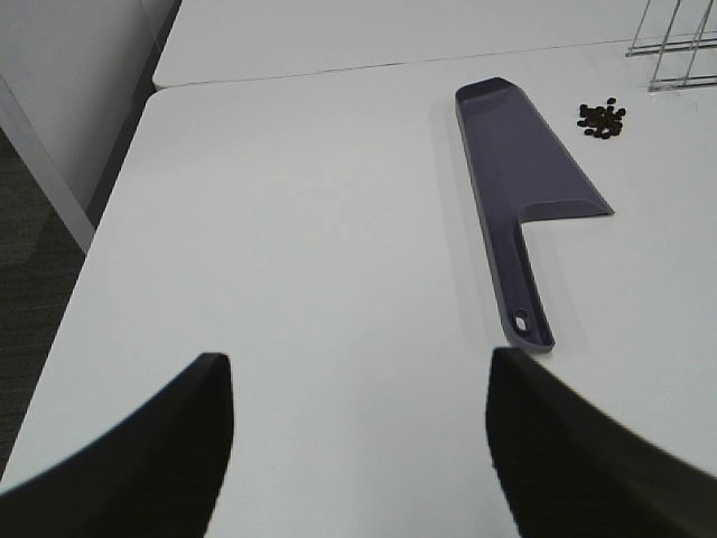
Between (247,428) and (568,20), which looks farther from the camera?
(568,20)

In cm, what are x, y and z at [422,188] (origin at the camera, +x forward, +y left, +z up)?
(52.1, -6.3, 5.3)

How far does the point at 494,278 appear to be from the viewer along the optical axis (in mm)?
446

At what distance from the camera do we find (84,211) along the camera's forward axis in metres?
0.588

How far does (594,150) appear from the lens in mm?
539

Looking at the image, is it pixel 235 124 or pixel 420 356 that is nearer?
pixel 420 356

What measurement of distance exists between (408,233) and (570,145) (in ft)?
0.645

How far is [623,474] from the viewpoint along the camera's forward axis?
0.237 ft

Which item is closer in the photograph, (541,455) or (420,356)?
(541,455)

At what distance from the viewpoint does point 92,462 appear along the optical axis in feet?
0.251

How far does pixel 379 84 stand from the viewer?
0.636m

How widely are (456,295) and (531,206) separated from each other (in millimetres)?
122

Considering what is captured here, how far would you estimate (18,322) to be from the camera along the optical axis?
1.368 m

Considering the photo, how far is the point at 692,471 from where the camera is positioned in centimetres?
7.4

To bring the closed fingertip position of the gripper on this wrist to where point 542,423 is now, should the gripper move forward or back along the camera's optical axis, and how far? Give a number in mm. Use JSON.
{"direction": "back", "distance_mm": 30}

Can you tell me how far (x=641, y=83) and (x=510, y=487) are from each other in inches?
23.99

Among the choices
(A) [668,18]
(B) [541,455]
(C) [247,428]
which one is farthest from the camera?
(A) [668,18]

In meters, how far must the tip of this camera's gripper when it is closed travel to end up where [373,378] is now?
0.285

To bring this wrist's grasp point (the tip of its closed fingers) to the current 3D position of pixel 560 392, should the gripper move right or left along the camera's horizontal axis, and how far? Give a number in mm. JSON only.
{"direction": "right", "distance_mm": 36}

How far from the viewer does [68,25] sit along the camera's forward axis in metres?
0.593

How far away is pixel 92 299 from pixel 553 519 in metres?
0.451

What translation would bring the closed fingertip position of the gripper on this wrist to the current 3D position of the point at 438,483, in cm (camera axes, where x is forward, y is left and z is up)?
(22.7, -5.1, -11.7)

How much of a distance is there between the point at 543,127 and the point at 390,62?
205 mm

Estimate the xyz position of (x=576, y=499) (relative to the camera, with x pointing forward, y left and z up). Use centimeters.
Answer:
(7.9, -3.1, -3.6)

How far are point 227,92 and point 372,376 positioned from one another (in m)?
0.402

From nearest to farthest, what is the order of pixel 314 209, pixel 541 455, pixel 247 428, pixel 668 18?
pixel 541 455 < pixel 247 428 < pixel 314 209 < pixel 668 18

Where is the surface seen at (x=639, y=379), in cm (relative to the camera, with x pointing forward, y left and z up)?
(38.4, -19.5, -9.3)
